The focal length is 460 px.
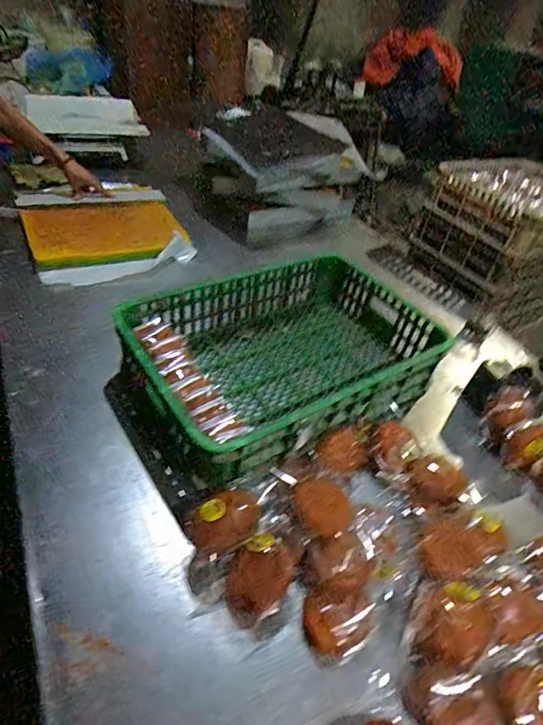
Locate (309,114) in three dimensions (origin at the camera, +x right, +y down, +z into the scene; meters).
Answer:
(0.115, -0.754, 1.383)

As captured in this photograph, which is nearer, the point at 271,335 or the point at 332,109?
the point at 271,335

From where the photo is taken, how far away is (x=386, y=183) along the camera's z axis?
1668 mm

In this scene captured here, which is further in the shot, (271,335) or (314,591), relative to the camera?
(271,335)

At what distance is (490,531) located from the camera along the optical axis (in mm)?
761

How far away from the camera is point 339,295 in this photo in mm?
1197

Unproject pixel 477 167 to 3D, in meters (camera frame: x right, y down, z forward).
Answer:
(0.771, -0.731, 1.699)

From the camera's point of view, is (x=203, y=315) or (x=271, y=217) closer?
(x=203, y=315)

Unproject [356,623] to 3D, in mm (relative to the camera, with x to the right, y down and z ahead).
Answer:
(117, 356, 634)

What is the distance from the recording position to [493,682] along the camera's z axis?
23.88 inches

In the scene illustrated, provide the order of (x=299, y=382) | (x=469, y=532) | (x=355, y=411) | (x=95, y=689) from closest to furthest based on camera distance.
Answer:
(x=95, y=689) < (x=469, y=532) < (x=355, y=411) < (x=299, y=382)

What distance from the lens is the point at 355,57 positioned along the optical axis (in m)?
1.442

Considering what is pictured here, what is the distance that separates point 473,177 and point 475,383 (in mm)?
969

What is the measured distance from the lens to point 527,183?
1.695 m

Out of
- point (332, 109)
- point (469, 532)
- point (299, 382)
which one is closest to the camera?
point (469, 532)

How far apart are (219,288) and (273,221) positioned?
619mm

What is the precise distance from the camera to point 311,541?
0.686 meters

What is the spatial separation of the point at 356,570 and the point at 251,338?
579 mm

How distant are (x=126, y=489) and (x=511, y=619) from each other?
0.617 metres

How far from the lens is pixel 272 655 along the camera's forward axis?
0.622 meters

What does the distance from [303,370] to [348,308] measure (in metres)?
0.235

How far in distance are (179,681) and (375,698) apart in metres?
0.251

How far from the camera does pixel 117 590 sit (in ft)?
2.210
